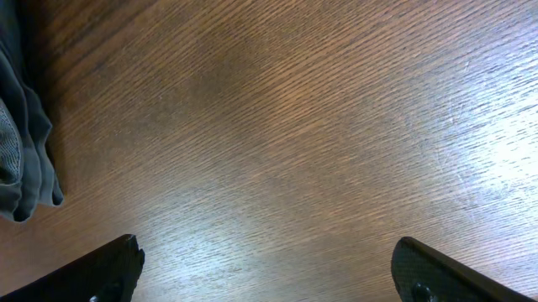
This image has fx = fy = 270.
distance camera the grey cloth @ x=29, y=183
8.7 inches
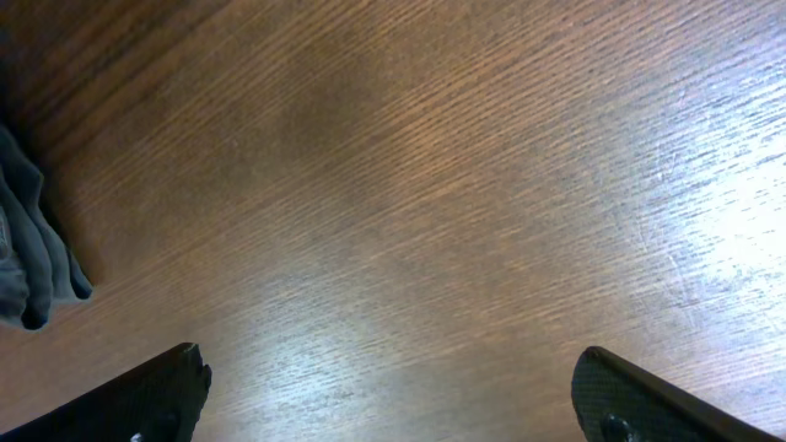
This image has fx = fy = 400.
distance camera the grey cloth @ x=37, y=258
8.6 inches
